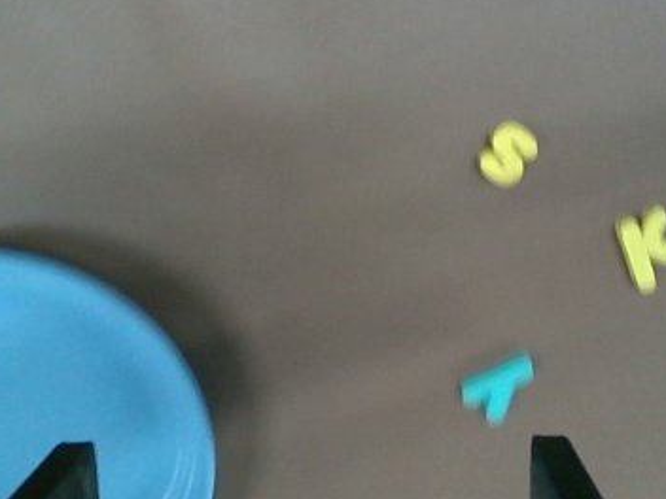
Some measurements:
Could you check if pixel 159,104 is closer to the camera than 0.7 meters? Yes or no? Yes.
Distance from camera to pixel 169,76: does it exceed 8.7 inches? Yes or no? Yes.
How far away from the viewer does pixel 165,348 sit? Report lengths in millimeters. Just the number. 328
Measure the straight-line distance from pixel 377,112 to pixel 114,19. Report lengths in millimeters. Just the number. 117
